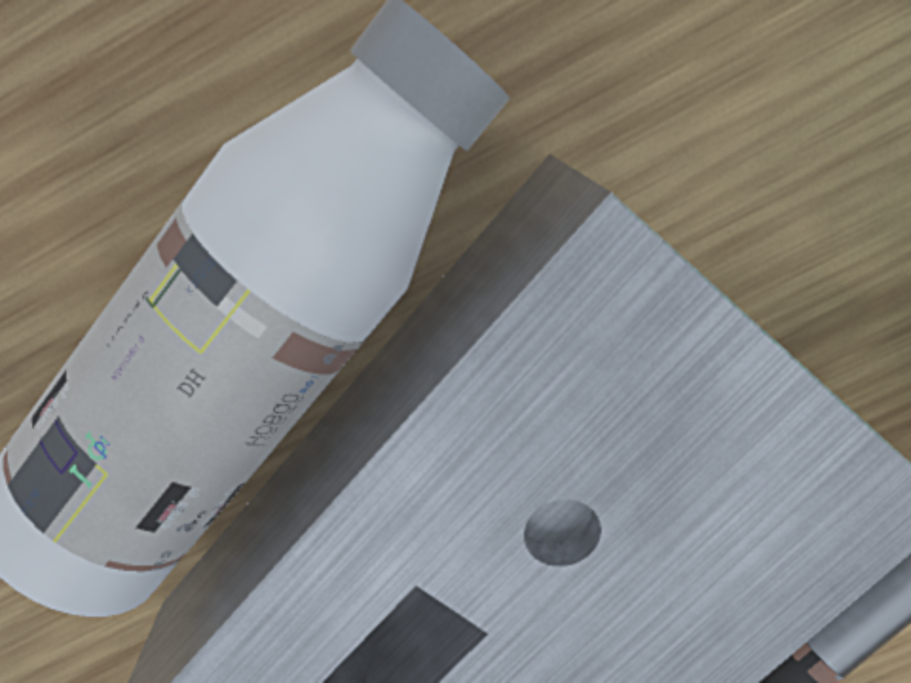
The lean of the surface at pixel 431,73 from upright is 88°.
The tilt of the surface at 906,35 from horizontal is 0°.
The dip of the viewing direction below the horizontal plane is 70°.
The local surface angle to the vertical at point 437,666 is 1°.
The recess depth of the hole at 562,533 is 8mm.
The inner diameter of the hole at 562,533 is 15mm.
